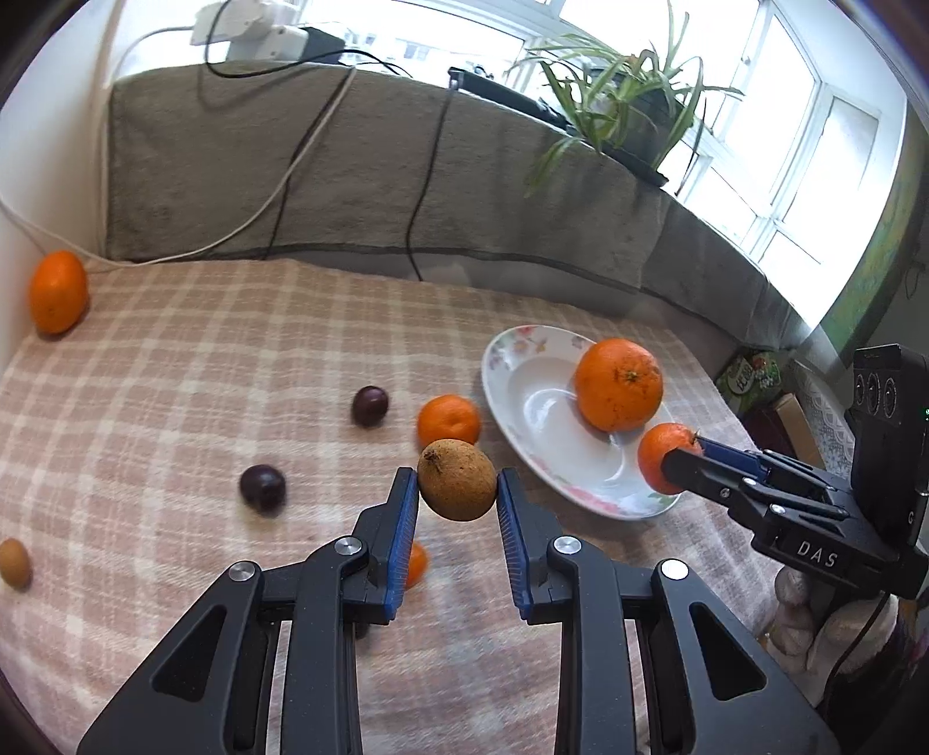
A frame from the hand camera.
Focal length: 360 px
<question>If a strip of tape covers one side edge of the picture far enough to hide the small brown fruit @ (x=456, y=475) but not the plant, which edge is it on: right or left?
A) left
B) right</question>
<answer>A) left</answer>
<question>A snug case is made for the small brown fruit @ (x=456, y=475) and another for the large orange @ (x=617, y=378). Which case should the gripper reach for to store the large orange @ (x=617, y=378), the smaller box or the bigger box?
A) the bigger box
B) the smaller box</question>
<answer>A) the bigger box</answer>
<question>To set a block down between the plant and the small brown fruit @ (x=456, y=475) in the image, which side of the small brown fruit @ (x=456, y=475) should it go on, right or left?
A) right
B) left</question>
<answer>A) right</answer>
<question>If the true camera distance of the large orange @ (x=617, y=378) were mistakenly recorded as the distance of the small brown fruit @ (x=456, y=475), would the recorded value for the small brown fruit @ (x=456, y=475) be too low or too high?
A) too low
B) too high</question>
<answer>B) too high</answer>
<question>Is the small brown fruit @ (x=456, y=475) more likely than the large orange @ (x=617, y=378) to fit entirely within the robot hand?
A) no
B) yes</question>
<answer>B) yes</answer>
